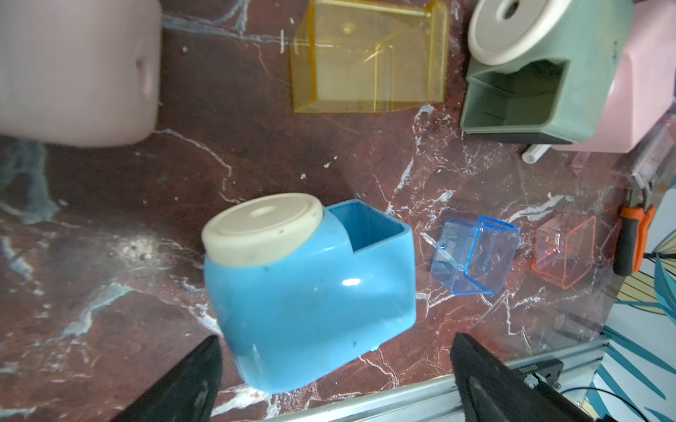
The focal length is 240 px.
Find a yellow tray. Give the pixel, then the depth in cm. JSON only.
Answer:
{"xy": [370, 58], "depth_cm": 8.7}

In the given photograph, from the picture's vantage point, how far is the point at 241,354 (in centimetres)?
8.8

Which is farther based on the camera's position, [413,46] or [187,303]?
[187,303]

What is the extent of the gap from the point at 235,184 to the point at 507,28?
0.165 metres

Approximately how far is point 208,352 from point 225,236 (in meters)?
0.040

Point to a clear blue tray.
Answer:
[476, 255]

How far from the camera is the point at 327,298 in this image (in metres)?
0.088

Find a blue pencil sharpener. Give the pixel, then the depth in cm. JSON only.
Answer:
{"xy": [310, 292], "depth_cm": 8.6}

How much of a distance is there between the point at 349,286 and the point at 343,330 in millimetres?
18

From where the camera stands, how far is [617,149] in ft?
0.597

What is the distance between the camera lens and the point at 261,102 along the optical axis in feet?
0.379

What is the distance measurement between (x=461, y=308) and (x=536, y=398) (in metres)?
0.185

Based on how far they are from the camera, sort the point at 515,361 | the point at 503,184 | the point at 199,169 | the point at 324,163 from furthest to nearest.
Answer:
1. the point at 515,361
2. the point at 503,184
3. the point at 324,163
4. the point at 199,169

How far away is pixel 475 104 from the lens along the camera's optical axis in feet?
0.548

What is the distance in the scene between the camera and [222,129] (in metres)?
0.111

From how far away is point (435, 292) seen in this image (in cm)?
20.7

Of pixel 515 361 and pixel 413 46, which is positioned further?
pixel 515 361

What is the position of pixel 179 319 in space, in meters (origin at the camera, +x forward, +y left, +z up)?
(0.125, 0.083, -0.054)

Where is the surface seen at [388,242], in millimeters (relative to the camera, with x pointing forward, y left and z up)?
(95, -21, -12)

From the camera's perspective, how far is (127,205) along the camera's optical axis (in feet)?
0.340
